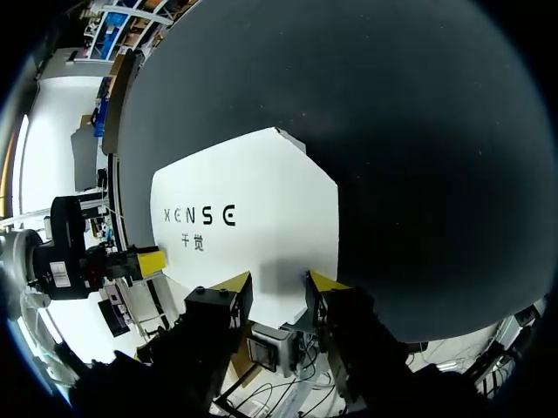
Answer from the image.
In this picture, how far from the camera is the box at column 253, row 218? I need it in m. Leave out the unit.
0.127
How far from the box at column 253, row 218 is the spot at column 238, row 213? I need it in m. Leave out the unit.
0.014
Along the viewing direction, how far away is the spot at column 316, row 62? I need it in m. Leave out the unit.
0.123
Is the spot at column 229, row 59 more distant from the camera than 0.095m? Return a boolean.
true
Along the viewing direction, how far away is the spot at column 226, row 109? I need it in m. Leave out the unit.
0.180
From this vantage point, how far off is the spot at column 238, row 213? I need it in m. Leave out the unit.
0.134
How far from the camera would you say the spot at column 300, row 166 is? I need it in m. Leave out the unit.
0.110
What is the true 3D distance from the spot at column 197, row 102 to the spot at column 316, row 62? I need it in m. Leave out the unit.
0.171
